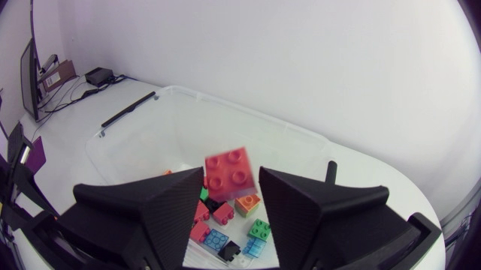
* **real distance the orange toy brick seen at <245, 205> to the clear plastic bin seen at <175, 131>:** 18.7 centimeters.
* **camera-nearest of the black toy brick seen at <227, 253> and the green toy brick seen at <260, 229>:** The black toy brick.
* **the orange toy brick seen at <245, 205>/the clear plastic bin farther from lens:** The clear plastic bin.
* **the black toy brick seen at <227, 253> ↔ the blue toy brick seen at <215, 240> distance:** 3.1 centimeters.
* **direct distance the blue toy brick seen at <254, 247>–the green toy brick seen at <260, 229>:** 3.5 centimeters.
